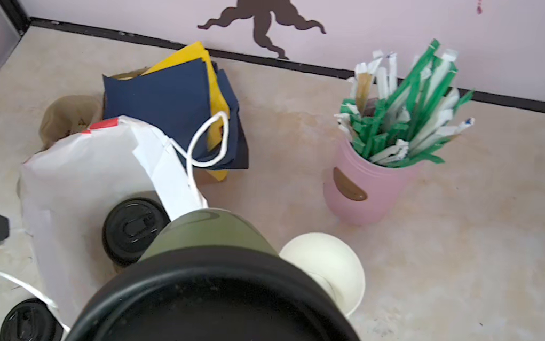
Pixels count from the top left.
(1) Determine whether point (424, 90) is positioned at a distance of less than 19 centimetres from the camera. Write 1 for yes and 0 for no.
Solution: 0
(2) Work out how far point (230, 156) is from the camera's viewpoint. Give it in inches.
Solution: approximately 21.0 inches
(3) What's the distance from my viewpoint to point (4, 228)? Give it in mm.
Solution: approximately 247 millimetres
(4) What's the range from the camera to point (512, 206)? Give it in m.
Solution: approximately 0.609 metres
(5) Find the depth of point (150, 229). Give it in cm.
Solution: approximately 41.7 centimetres
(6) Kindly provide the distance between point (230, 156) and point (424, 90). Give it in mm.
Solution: approximately 254 millimetres
